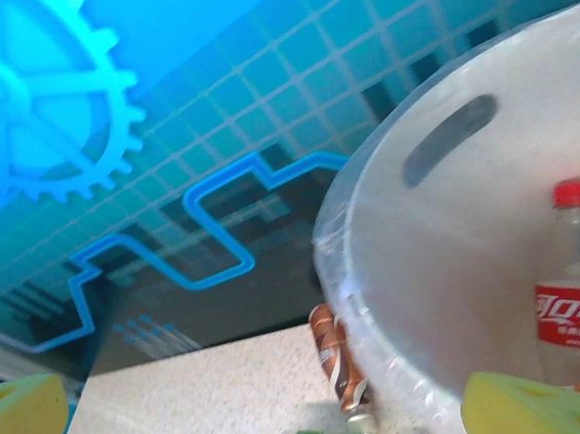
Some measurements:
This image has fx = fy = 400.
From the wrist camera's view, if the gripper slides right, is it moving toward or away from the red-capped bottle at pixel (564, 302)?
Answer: toward
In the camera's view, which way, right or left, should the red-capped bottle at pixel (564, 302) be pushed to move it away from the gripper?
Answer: right
